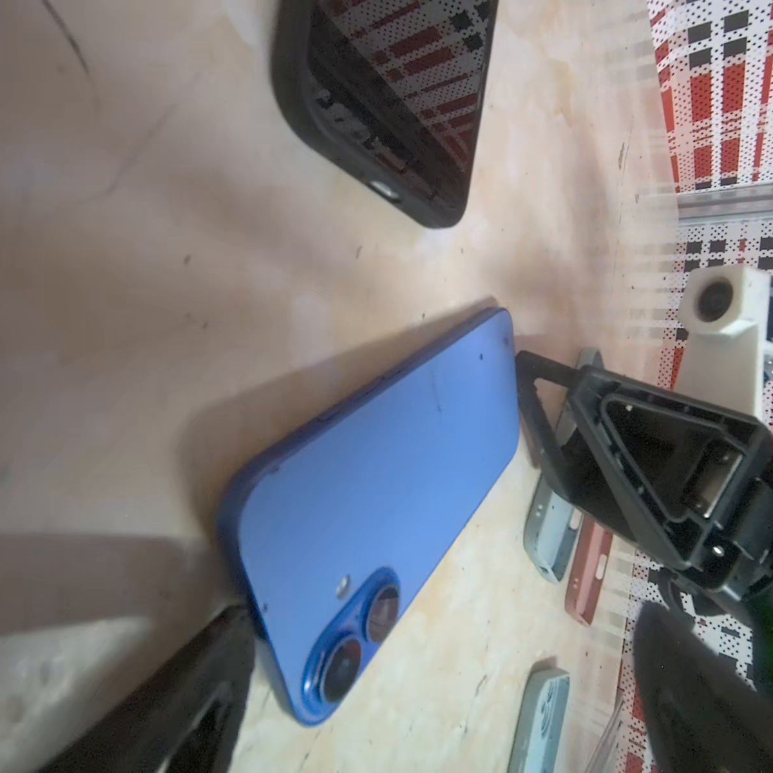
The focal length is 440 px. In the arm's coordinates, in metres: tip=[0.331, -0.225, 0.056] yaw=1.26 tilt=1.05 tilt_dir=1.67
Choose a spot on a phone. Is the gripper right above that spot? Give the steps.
Phone: at (377, 66)
Where the gripper would land: (326, 585)
Gap right in the picture ≈ 0.019 m
Gap up in the picture ≈ 0.124 m
Picture right, in the arm's axes = (cos(yaw), sin(yaw)) = (cos(1.26), sin(1.26)) = (0.306, 0.952)
Picture up, in the arm's axes = (-sin(yaw), cos(yaw)) = (-0.952, 0.306)
Move = gap right * picture right + gap up * picture up = 0.019 * (0.306, 0.952) + 0.124 * (-0.952, 0.306) = (-0.112, 0.056) m
New position = tip + move = (0.331, -0.225) + (-0.112, 0.056) = (0.219, -0.169) m
Distance to move = sqrt((-0.112)^2 + 0.056^2) = 0.125 m
Lined up (within 0.02 m)? 0.125 >= 0.02, so no
